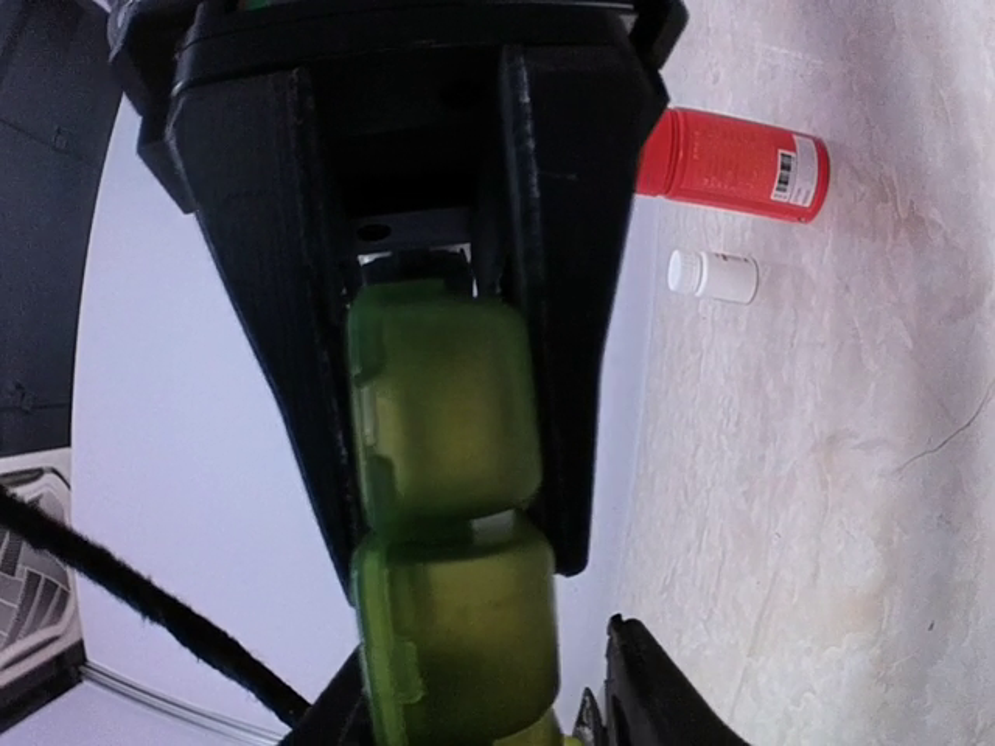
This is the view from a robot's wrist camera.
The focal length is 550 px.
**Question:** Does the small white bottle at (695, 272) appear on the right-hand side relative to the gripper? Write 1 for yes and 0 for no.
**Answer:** 1

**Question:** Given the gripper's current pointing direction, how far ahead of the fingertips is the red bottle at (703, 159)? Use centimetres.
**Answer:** That'd be 20.8 centimetres.

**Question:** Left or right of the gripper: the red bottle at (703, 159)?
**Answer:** Easy: right.

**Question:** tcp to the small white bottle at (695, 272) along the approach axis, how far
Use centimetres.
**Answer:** 27.8 centimetres more.

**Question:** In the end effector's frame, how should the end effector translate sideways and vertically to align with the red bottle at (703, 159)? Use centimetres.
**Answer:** It's 10.2 centimetres right and 7.5 centimetres up.

